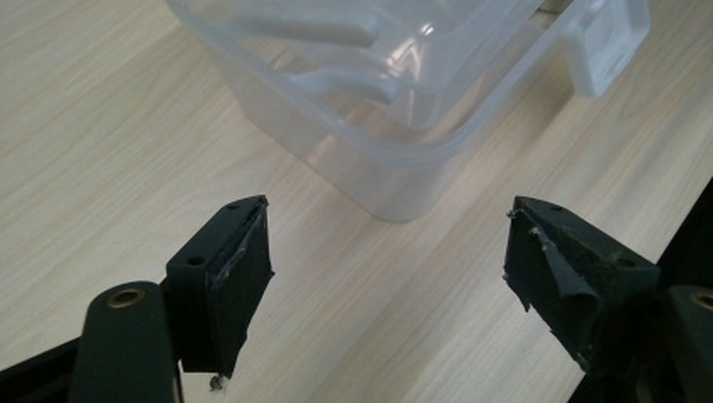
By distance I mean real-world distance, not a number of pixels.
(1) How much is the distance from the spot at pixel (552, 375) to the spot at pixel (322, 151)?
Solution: Around 19.1 centimetres.
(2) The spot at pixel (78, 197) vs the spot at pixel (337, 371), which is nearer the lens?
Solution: The spot at pixel (337, 371).
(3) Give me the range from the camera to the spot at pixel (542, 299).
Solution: Around 8.4 centimetres.
